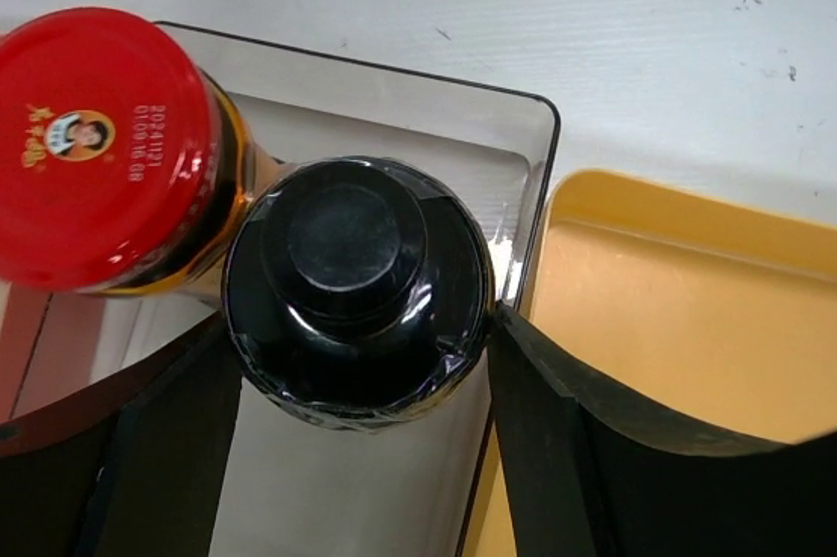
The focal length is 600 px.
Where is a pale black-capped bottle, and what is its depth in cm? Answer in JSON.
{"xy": [357, 289], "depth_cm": 11.0}
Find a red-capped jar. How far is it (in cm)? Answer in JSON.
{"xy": [76, 148], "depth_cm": 12.8}
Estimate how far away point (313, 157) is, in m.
0.27
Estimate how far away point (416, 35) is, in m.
0.27
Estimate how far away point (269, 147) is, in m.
0.27
